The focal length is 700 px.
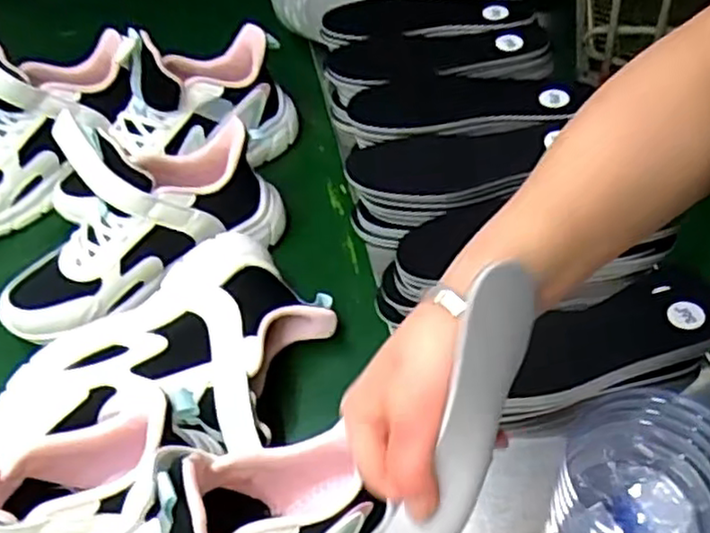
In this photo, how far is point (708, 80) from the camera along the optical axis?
1.050 feet

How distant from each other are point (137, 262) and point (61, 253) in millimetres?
81

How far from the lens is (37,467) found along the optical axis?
0.466 meters

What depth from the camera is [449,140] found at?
66.1 cm

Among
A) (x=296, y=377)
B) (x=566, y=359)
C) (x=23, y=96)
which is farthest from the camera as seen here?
(x=23, y=96)

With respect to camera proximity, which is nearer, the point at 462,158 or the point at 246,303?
the point at 246,303

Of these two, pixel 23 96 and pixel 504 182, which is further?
pixel 23 96

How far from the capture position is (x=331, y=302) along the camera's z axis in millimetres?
606

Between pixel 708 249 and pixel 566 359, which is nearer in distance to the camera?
pixel 566 359

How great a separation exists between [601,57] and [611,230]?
1.583 metres

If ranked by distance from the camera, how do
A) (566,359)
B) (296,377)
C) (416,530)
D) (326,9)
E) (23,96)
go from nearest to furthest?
(416,530), (566,359), (296,377), (23,96), (326,9)

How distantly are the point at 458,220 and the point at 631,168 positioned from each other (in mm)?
284

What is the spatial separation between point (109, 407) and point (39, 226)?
0.321 m

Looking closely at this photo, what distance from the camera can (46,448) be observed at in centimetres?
46.0

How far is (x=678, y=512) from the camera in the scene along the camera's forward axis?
433 mm

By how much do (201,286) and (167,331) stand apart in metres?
0.047

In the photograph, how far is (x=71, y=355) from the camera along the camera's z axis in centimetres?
51.7

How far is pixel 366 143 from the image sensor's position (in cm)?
66.9

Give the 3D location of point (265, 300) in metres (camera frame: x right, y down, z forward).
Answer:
(-0.070, 0.030, 0.581)

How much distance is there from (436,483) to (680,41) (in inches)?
9.72

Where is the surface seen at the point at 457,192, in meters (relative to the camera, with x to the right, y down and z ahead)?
(0.090, -0.061, 0.617)

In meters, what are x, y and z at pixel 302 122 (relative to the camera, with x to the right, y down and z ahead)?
(-0.056, -0.160, 0.860)

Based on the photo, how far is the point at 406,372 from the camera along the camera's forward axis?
30.2cm
